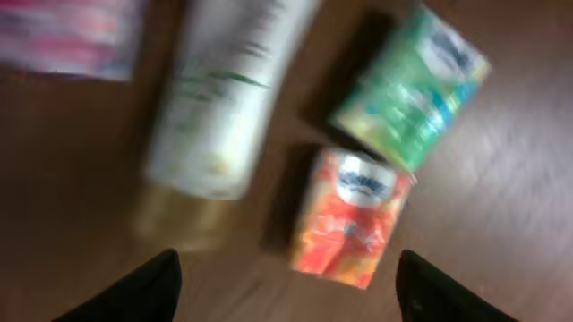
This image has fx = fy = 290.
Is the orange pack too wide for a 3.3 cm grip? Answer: yes
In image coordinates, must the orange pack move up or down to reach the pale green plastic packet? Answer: up
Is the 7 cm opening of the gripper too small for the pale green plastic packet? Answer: no
